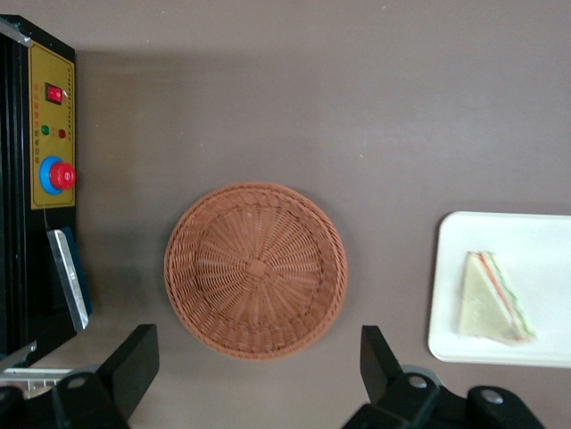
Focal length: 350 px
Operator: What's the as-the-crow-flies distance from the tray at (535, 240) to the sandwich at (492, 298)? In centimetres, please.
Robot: 12.2 cm
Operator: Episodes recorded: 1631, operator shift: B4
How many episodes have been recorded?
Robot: 1631 episodes
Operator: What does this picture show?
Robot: A grey surface holds a round woven wicker piece, a white plate with a sandwich wedge, and a black machine with a yellow control panel, with dark gripper parts along the bottom edge.
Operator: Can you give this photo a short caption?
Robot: Tabletop with food and wicker
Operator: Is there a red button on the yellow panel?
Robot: Yes, a round red button with a blue base is on the panel.
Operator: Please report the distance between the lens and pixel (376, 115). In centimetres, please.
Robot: The depth is 56.6 cm.
